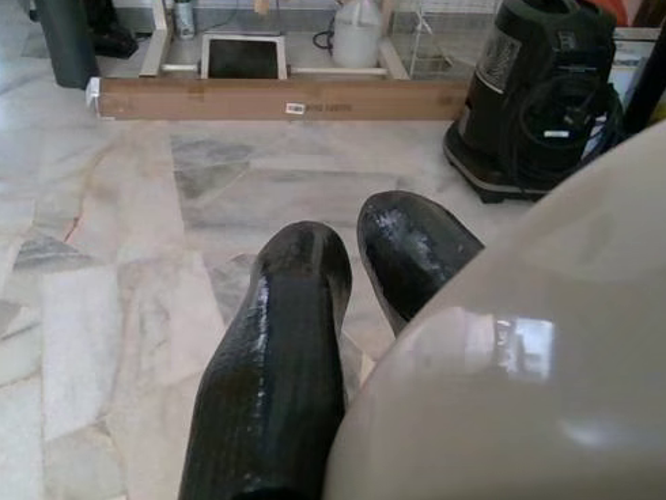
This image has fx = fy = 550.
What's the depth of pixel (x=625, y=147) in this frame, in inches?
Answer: Roughly 3 inches from the viewpoint.
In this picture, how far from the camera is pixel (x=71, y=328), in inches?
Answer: 38 inches, roughly.
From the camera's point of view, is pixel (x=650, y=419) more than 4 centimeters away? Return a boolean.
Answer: True
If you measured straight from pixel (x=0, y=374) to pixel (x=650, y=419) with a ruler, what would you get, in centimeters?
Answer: About 101 centimeters apart.
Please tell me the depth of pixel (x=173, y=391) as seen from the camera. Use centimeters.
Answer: Its depth is about 88 centimeters.
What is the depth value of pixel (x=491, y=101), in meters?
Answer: Maybe 1.25 meters.
